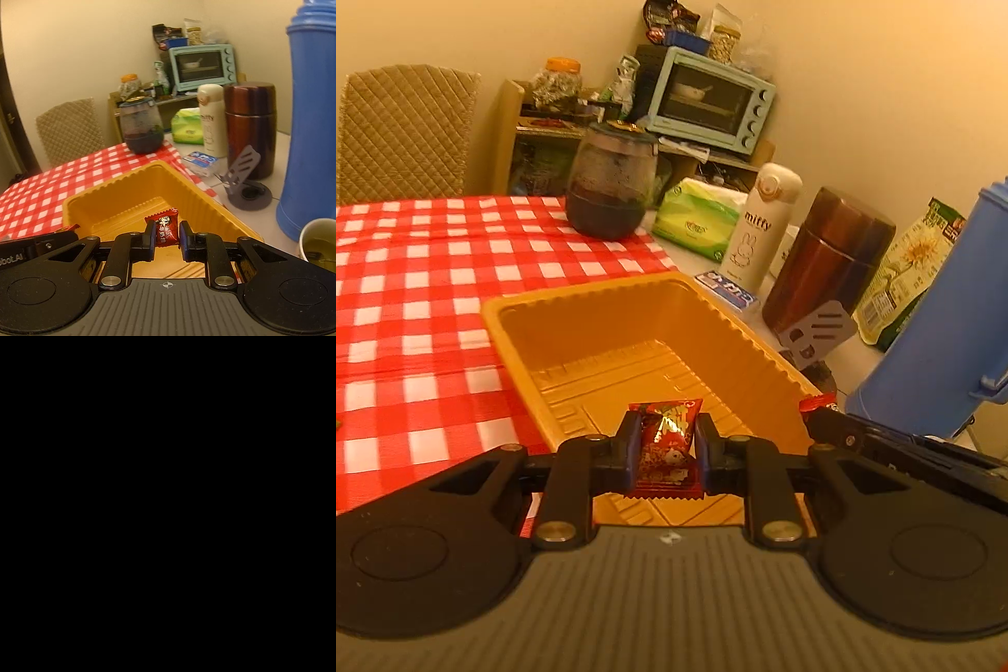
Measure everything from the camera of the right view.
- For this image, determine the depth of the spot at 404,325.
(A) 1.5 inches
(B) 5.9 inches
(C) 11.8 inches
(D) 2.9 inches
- C
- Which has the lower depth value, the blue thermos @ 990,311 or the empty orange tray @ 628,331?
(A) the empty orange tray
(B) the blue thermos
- B
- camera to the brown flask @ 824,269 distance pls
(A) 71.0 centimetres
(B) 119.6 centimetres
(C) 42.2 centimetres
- C
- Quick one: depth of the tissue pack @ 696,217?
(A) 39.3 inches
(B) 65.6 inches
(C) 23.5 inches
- C
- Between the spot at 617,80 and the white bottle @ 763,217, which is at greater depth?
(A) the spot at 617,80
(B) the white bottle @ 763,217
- A
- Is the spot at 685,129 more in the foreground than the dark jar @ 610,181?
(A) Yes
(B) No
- B
